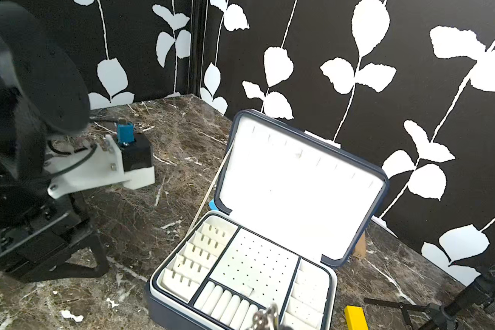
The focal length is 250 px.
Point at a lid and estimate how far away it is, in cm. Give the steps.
Location: (302, 192)
Edge pixels: (228, 159), (367, 224)
Size in pixels = sqrt((367 - 228)^2 + (224 - 159)^2) = 153 px
Physical size: about 22.8 cm
Depth = focal length * physical size / size in pixels = 250 * 22.8 / 153 = 37.3 cm
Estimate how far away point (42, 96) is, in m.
0.15
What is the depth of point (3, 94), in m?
0.13
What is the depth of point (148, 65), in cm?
74.9
